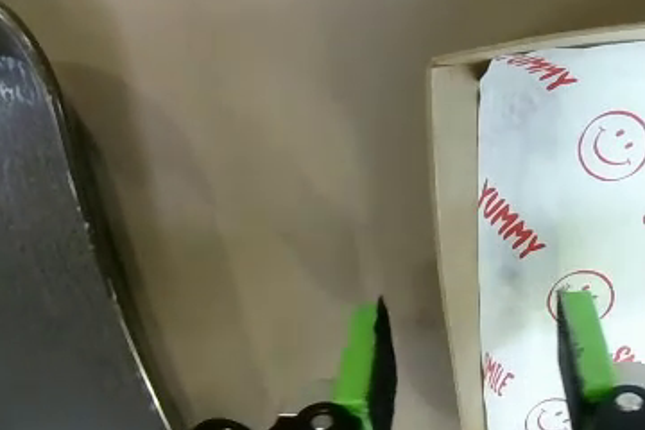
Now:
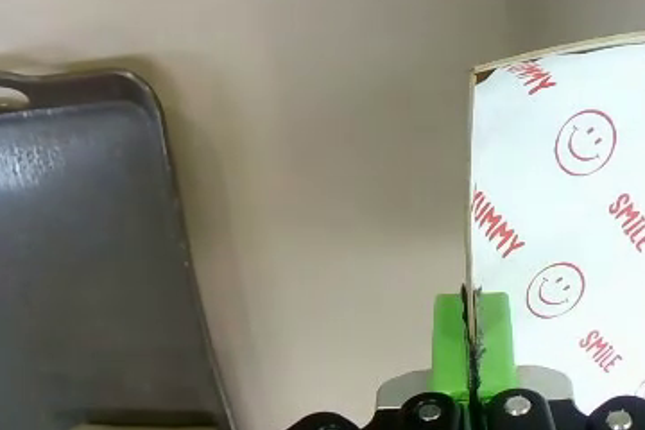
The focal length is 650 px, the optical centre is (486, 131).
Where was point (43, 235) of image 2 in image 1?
out of view
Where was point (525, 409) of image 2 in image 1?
on the gripper
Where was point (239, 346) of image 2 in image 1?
out of view
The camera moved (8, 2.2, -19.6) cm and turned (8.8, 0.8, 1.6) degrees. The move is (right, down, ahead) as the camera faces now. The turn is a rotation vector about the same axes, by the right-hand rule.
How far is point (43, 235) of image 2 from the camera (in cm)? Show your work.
In image 1: out of view, so can't triangulate
Depth ≈ 33.8 cm
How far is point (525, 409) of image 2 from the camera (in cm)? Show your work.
In image 1: it moves with the camera, so can't triangulate
Depth ≈ 9.9 cm
